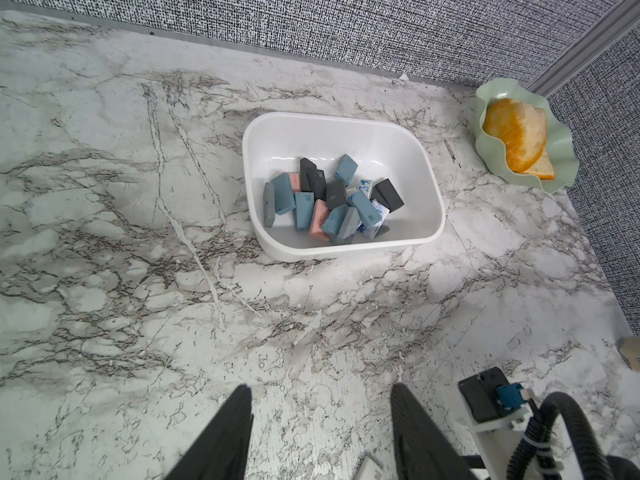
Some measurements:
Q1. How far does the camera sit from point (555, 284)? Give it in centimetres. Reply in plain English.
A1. The image puts point (555, 284) at a depth of 45.6 cm.

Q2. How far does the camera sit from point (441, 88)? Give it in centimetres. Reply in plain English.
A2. The image puts point (441, 88) at a depth of 53.8 cm.

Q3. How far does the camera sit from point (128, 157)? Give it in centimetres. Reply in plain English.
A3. The image puts point (128, 157) at a depth of 29.7 cm.

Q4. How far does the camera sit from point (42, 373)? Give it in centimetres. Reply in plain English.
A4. The image puts point (42, 373) at a depth of 21.7 cm.

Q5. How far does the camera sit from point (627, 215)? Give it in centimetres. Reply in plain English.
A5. The image puts point (627, 215) at a depth of 53.4 cm.

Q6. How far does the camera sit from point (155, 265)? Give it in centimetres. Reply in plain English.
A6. The image puts point (155, 265) at a depth of 27.1 cm.

